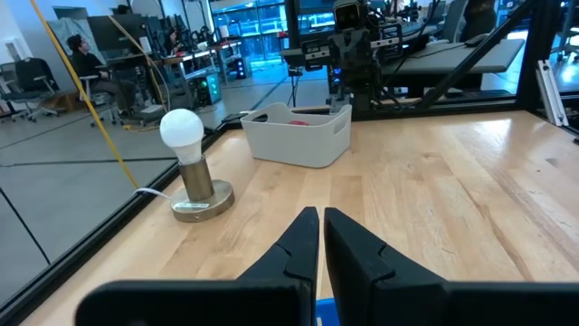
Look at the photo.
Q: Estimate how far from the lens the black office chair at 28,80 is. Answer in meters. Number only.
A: 4.525
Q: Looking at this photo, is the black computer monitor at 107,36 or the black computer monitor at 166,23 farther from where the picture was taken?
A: black computer monitor at 166,23
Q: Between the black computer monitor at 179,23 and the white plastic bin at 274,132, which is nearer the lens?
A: white plastic bin
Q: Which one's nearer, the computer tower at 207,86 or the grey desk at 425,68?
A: grey desk
